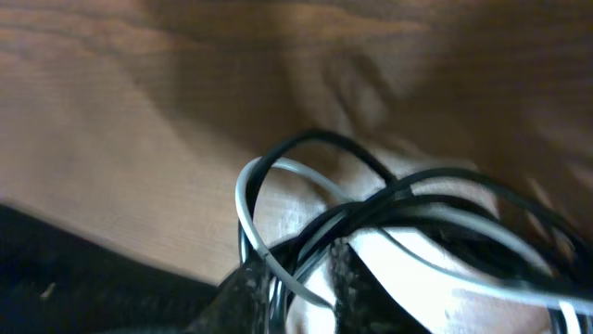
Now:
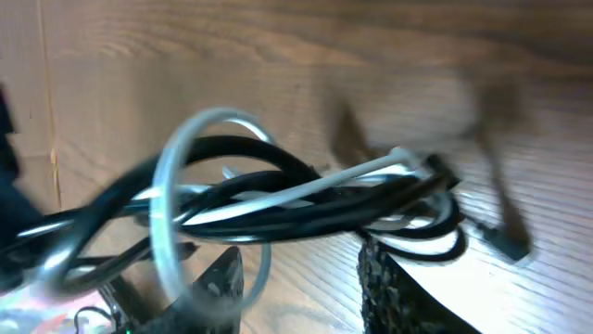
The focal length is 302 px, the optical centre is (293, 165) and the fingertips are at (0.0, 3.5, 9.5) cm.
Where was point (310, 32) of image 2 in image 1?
[137, 17]
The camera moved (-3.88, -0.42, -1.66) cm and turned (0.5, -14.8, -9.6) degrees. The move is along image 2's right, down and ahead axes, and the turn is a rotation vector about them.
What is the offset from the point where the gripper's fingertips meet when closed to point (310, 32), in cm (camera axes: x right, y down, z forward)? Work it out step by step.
Same point in image 1: (137, 17)
Lens distortion: small
With the camera's turn undone = (137, 17) rotated by (-0.5, 14.8, 9.6) degrees = (249, 16)
Disparity in x = 249 - 310 = -61 px
Pixels from centre = 249 - 293 = -44 px
Depth = (focal length * move right - pixels from centre * move ahead) / disparity = (302 * (-3.88) - (-44) * (-1.66)) / (-61) = (-1171.76 - 73.04) / (-61) = -1244.8 / (-61) = 20.4 cm
Right of the camera = (x - centre x) * depth / focal length = (310 - 293) * 20.4 / 302 = 1.1 cm
Down from the camera = (y - centre y) * depth / focal length = (32 - 165) * 20.4 / 302 = -9.0 cm
Offset = (right, down, depth) - fingertips = (1.1, -9.0, 20.4) - (0.0, 3.5, 9.5) = (1.1, -12.5, 10.9) cm
Is that point where the fingertips would close? no
